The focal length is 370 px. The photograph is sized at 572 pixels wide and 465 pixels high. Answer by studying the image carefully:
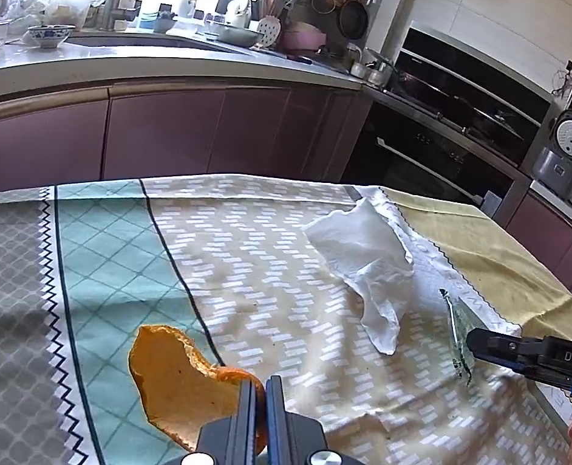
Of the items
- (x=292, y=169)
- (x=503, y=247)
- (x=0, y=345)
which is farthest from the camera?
(x=292, y=169)

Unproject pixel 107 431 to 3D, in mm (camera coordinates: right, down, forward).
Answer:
(-86, 93, 146)

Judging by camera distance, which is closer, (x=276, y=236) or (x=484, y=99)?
(x=276, y=236)

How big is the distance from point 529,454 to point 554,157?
5.803 ft

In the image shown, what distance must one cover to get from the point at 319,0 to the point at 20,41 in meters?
1.825

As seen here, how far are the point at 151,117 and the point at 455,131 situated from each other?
138.2cm

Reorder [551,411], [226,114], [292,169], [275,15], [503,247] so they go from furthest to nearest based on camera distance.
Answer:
[275,15], [292,169], [226,114], [503,247], [551,411]

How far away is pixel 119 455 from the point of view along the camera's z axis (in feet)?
0.453

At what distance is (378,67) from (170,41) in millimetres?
1265

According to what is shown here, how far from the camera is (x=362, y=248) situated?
326 millimetres

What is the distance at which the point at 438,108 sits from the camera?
1700 millimetres

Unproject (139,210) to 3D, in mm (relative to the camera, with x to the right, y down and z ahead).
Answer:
(-128, -22, 313)

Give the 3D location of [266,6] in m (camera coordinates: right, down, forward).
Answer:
(-0.069, -1.112, 1.593)

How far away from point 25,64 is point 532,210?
1.829m

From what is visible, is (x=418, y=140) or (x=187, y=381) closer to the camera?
(x=187, y=381)

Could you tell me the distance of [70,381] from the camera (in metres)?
0.160

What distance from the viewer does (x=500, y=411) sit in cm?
24.9

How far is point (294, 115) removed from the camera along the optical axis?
125.0cm

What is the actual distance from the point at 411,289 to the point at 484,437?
13.8 centimetres

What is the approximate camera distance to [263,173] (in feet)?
4.146

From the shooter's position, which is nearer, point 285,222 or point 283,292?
point 283,292

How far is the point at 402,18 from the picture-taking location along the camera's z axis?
75.61 inches

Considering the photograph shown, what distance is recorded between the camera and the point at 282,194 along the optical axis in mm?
427
